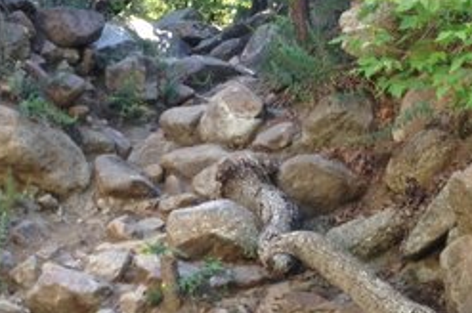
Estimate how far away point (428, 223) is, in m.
5.21
